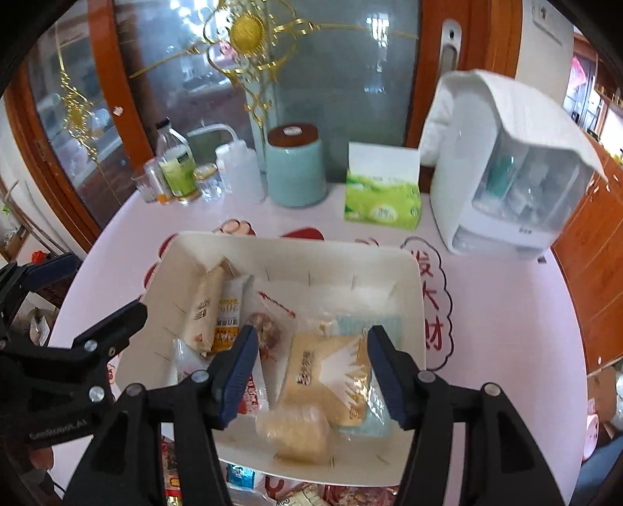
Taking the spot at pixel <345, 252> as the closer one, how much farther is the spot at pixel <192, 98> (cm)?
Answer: 8.2
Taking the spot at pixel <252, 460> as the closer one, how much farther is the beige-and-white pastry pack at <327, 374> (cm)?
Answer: 7.5
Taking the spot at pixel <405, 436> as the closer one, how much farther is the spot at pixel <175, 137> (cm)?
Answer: 19.4
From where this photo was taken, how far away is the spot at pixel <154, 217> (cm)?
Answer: 44.8
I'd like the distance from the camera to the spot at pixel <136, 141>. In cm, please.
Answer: 40.6
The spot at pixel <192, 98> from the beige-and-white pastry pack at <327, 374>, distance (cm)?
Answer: 54.8
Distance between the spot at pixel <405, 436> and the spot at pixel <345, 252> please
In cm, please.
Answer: 20.9
